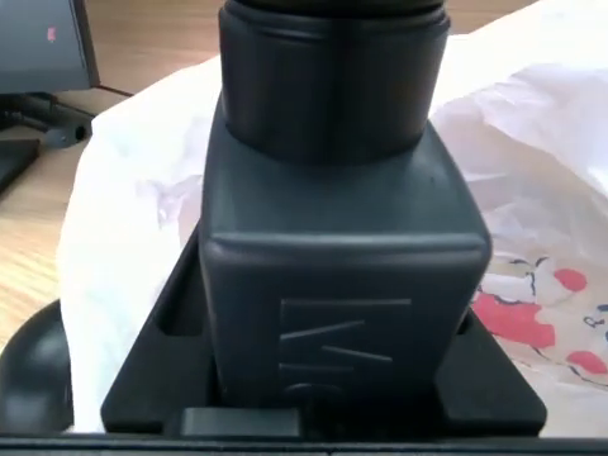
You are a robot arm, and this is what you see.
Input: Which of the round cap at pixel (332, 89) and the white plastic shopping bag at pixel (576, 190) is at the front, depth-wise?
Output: The round cap
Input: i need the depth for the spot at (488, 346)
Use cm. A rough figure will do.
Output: 8 cm
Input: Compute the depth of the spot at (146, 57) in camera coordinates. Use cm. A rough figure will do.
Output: 39 cm
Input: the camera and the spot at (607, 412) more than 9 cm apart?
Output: Yes
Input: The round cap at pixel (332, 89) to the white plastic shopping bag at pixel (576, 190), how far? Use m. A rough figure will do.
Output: 0.20 m
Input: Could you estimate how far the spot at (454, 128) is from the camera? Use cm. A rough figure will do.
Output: 21 cm
